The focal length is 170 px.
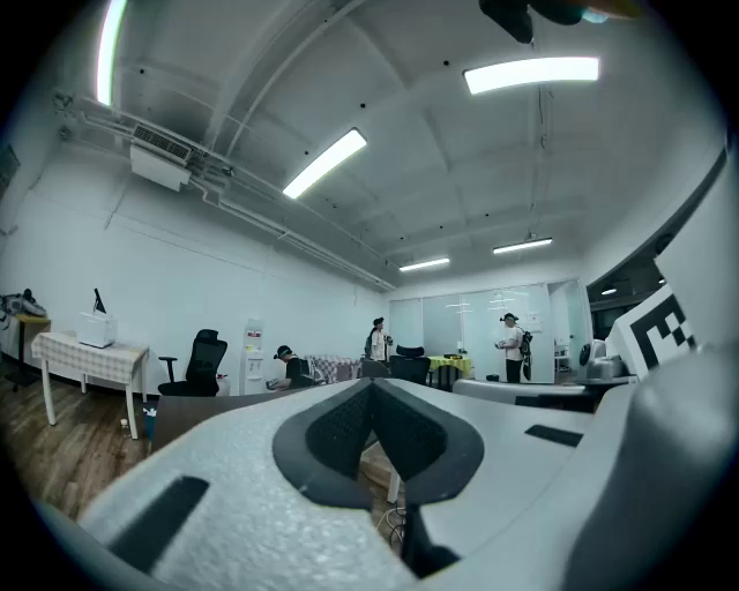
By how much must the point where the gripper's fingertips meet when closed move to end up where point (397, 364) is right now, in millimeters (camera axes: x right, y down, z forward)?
(352, 854, 1964)

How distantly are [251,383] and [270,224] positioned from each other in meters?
2.375

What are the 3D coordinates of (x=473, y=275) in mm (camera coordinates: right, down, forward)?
(2741, -436, 4147)

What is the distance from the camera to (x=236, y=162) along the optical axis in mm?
1854

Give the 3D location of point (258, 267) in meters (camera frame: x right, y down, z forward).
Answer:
(-1.865, -0.417, 2.636)

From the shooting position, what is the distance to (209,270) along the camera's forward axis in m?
1.999

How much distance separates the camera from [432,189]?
8.560ft

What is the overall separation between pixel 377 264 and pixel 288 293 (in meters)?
2.788

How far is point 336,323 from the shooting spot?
387.3 centimetres

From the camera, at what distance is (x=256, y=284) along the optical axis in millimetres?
2588

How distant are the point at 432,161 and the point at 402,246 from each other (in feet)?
7.384

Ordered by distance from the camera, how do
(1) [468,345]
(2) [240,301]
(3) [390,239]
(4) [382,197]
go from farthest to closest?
(3) [390,239], (1) [468,345], (4) [382,197], (2) [240,301]

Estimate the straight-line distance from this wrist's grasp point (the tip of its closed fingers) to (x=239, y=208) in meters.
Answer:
2.855

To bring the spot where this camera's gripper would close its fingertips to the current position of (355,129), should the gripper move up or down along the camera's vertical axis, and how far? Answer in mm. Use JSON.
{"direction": "up", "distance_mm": 1459}

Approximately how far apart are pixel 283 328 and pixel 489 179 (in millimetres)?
4444

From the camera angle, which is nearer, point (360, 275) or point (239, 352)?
point (239, 352)

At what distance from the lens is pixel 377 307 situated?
525.4 cm

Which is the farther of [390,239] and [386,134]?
[390,239]

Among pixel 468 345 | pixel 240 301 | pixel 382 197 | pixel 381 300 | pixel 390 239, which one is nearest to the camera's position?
pixel 240 301

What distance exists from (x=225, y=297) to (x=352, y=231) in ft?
9.665

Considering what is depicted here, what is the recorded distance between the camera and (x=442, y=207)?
3185mm

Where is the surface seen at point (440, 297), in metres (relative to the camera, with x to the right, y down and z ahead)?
(1.938, 0.144, 4.525)

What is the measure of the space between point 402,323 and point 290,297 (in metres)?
3.188

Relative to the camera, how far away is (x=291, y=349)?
2890 mm

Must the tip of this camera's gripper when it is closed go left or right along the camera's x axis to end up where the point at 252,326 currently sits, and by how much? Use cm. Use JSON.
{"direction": "left", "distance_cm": 176.1}

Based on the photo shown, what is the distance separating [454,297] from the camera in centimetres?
431.1

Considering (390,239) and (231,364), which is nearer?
(231,364)
